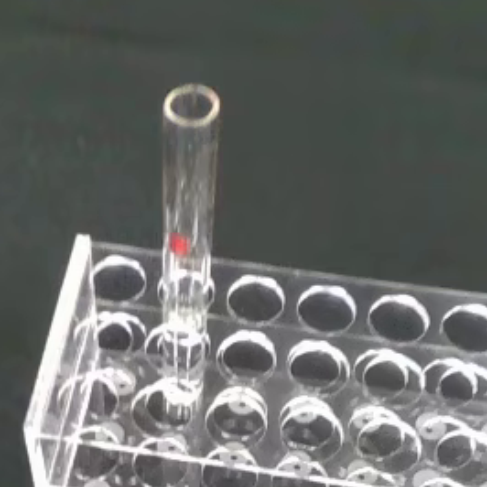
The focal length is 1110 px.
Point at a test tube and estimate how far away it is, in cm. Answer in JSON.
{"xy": [191, 105], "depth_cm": 31.9}
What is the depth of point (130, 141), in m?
0.513
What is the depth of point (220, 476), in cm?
38.8
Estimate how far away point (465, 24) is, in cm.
55.4
